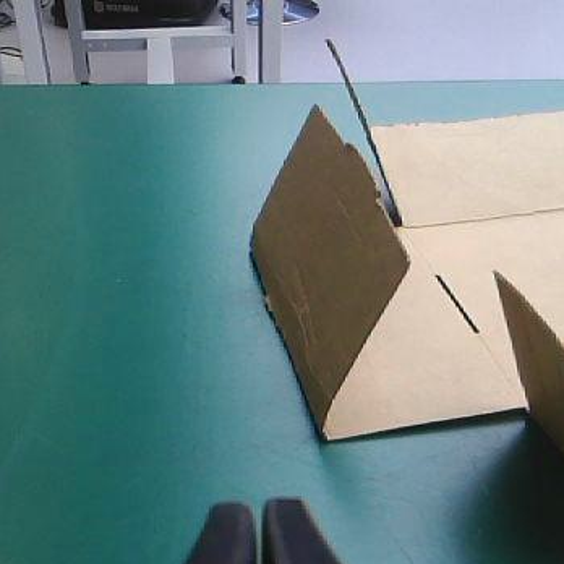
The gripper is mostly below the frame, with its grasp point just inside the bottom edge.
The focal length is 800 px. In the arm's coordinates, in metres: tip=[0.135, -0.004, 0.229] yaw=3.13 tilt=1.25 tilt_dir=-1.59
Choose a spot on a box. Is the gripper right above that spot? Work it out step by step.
Box: pixel (331, 276)
Going straight down, the gripper lands: below the picture
Gap right in the picture ≈ 0.045 m
Gap up in the picture ≈ 0.263 m
Picture right, in the arm's axes = (cos(yaw), sin(yaw)) = (cos(3.13), sin(3.13)) = (-1.000, 0.012)
Picture up, in the arm's axes = (-sin(yaw), cos(yaw)) = (-0.012, -1.000)
Move = gap right × picture right + gap up × picture up = 0.045 × (-1.000, 0.012) + 0.263 × (-0.012, -1.000) = (-0.048, -0.262) m
Target = tip + move = (0.135, -0.004) + (-0.048, -0.262) = (0.087, -0.266) m
Length of the move = √((-0.048)² + (-0.262)²) = 0.266 m
Lined up (within 0.02 m)? 0.266 ≥ 0.02, so no
